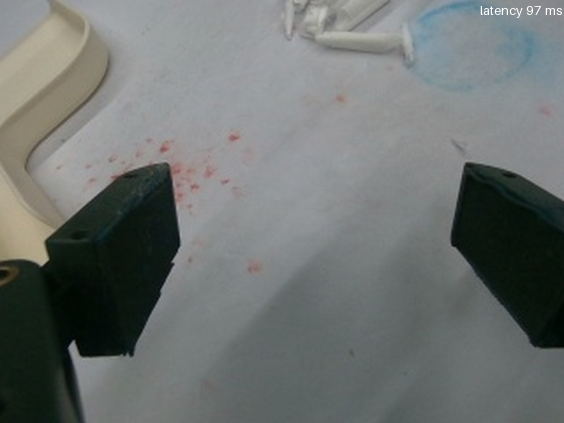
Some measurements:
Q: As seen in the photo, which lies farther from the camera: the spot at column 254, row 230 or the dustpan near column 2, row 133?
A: dustpan near column 2, row 133
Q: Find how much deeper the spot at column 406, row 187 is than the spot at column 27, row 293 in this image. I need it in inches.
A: 2.3
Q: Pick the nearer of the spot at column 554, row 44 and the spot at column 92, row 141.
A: spot at column 554, row 44
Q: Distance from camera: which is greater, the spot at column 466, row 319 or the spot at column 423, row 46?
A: spot at column 423, row 46
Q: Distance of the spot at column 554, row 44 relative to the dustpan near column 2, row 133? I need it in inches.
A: 9.1
